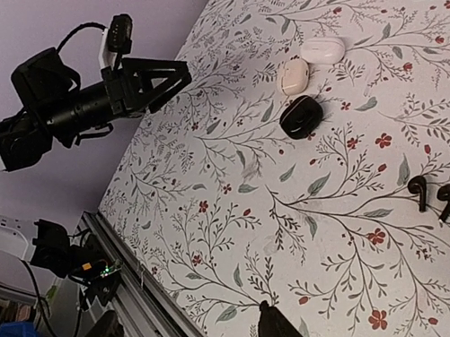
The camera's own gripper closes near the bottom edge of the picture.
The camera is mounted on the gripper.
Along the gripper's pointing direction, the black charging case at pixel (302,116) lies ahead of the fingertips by 260 mm.
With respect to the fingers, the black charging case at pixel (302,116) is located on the right.
